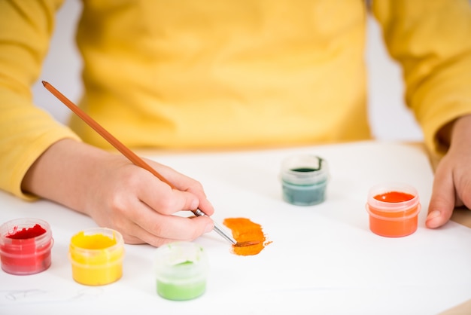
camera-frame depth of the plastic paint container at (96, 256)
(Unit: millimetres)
585 mm

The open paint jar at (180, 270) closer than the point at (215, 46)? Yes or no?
yes

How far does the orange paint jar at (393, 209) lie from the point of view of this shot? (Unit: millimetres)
641 mm

